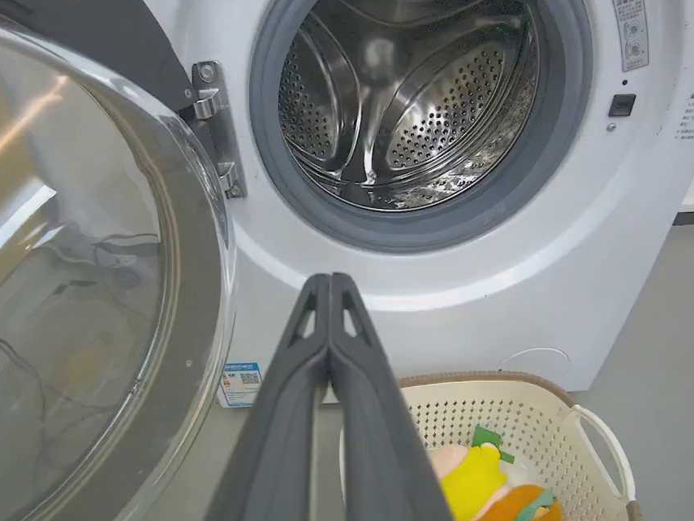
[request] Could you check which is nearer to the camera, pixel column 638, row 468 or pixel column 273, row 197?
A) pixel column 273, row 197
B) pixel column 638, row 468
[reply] A)
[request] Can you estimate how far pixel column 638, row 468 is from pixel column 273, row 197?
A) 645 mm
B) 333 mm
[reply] A)
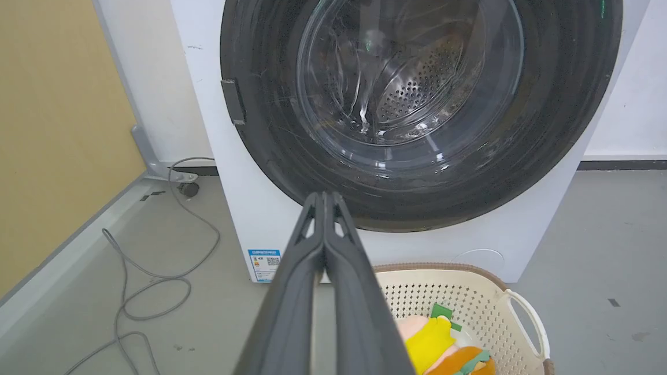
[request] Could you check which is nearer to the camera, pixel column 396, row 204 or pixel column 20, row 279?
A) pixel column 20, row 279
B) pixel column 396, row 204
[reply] B)
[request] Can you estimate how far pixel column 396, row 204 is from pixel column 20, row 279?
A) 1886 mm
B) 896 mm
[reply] B)
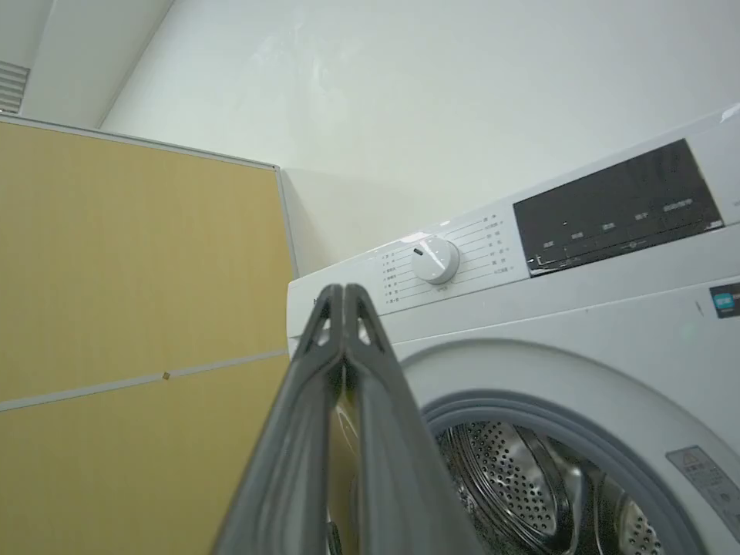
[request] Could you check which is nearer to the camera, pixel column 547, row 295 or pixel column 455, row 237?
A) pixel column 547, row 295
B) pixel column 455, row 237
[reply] A)
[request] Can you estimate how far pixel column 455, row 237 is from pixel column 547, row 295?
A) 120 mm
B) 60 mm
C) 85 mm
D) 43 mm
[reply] A)
